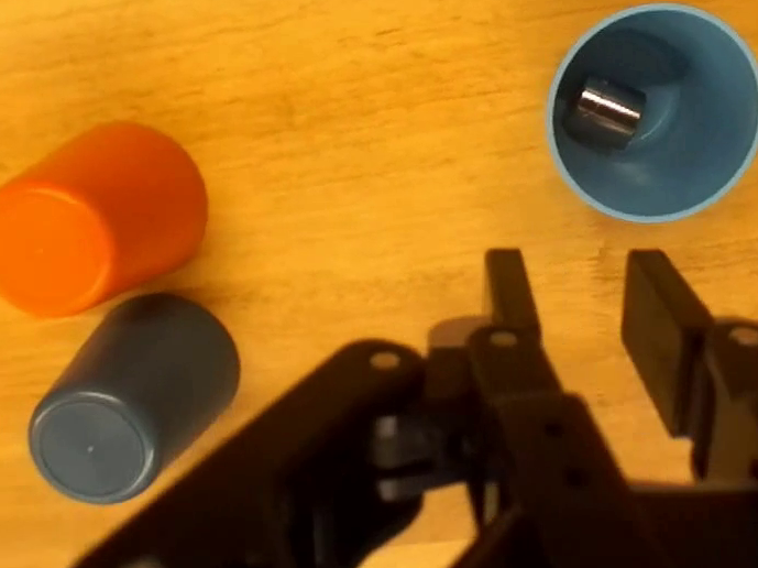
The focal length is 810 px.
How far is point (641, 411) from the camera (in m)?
0.41
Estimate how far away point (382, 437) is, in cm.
11.2
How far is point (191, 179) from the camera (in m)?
0.38
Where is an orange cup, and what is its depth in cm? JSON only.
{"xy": [98, 217], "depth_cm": 30.8}
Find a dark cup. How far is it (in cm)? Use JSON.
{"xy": [135, 394], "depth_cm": 32.4}
